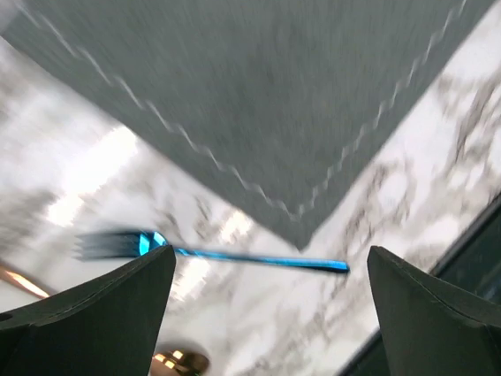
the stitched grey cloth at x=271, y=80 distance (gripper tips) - 0.15 m
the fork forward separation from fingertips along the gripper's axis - 0.06 m
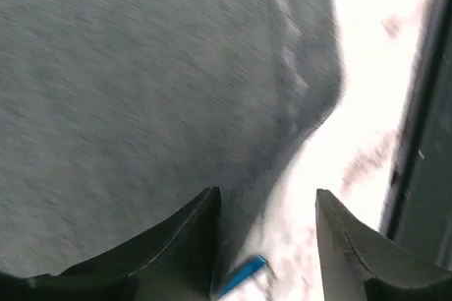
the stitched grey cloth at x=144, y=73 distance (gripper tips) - 0.06 m
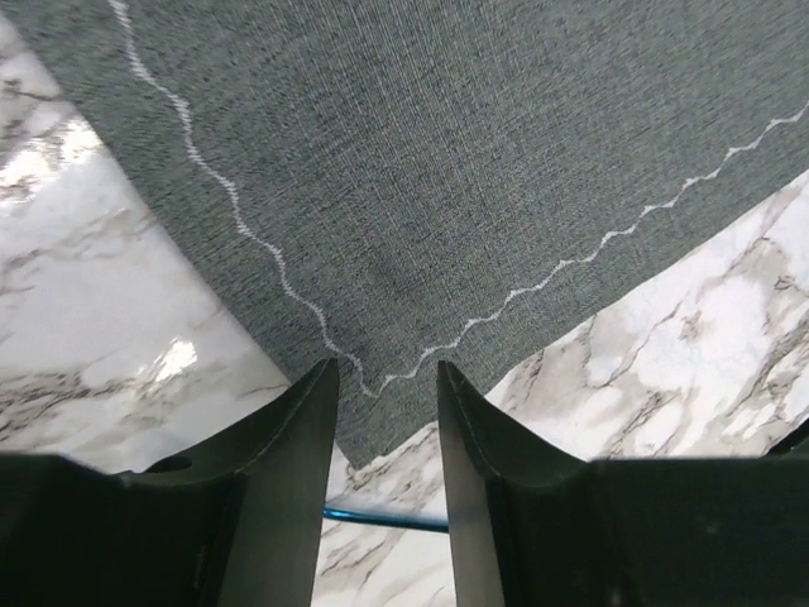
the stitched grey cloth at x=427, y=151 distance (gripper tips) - 0.07 m
